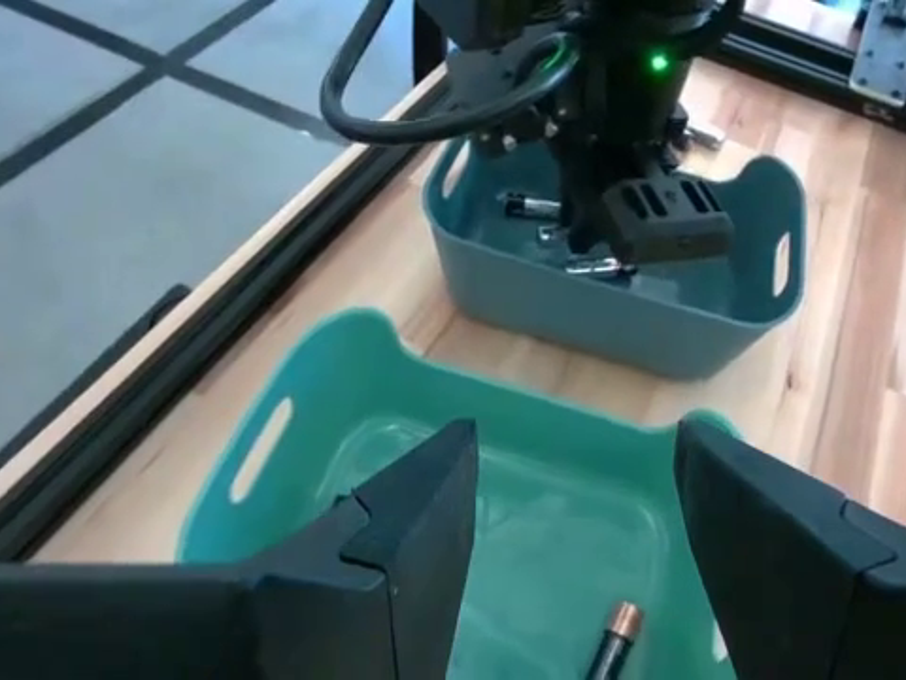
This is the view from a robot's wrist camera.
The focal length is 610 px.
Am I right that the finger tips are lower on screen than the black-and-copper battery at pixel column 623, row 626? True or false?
false
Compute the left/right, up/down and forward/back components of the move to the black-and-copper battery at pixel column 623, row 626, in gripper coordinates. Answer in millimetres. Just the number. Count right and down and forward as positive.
(34, 161, 123)
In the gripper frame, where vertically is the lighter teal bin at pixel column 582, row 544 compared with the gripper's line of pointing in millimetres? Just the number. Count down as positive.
142
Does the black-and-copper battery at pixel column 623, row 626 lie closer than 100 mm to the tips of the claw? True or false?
false
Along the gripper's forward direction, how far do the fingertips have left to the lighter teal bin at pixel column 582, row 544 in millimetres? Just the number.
156
